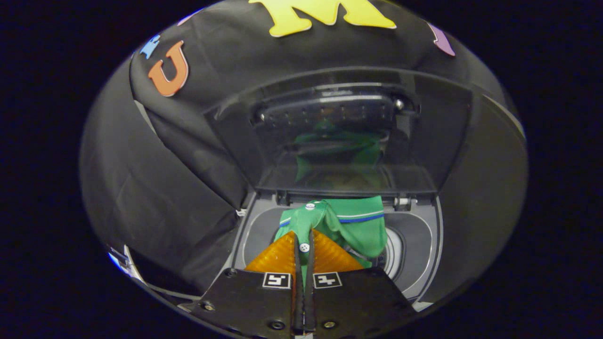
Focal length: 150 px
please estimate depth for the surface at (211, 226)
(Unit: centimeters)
The distance between the lens and the surface at (211, 226) is 84cm.
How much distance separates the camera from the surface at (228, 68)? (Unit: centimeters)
The camera is separated from the surface at (228, 68) by 32cm.
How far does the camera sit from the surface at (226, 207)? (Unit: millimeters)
The surface at (226, 207) has a depth from the camera of 916mm.
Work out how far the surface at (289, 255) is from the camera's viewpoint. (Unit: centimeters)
The camera is separated from the surface at (289, 255) by 9cm.
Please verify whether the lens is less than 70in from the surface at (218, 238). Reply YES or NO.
YES
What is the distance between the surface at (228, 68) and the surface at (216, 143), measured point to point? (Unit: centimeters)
The distance from the surface at (228, 68) to the surface at (216, 143) is 42cm.
